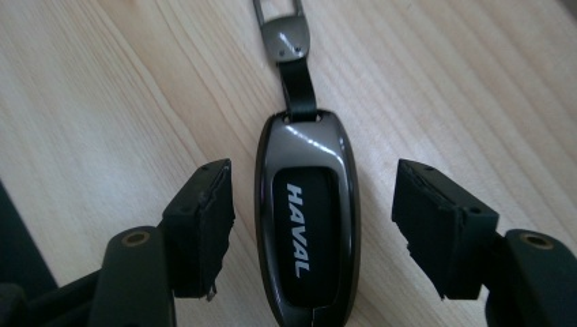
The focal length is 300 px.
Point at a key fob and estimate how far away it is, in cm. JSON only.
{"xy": [306, 209], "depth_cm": 11.3}
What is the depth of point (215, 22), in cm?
13.9
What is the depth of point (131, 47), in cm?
14.1
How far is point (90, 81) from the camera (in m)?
0.14
